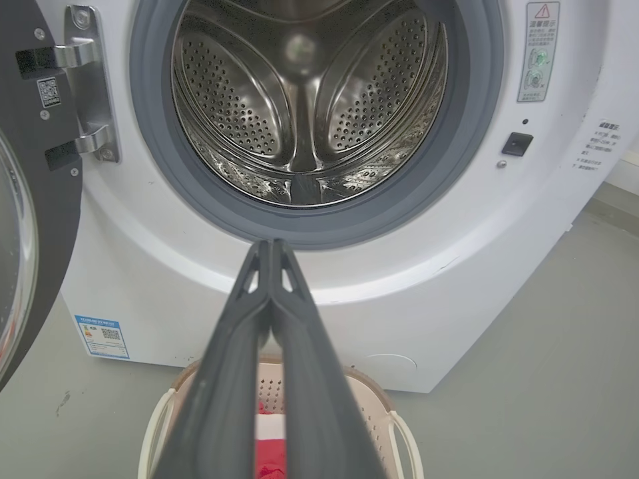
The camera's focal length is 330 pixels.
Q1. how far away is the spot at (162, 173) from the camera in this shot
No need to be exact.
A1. 13 inches

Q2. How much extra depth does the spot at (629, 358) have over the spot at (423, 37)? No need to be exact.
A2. 7 inches

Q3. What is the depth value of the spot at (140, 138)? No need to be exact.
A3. 12 inches

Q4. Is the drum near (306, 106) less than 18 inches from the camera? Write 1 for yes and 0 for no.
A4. 0

